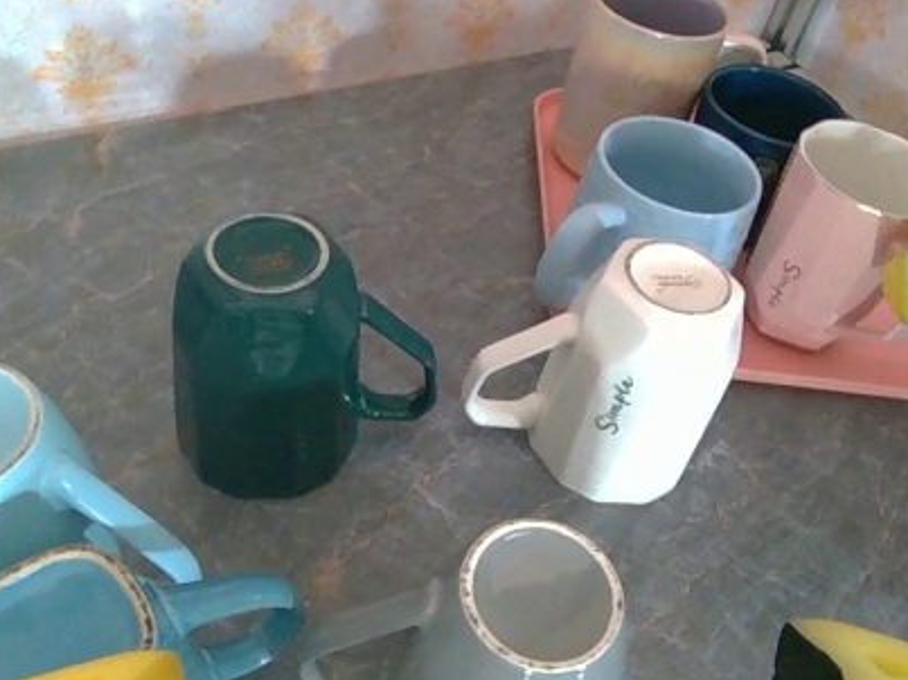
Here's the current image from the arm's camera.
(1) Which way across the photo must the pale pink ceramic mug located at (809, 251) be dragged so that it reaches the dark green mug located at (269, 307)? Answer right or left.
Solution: left
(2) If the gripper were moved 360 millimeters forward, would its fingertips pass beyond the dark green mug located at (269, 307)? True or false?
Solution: true
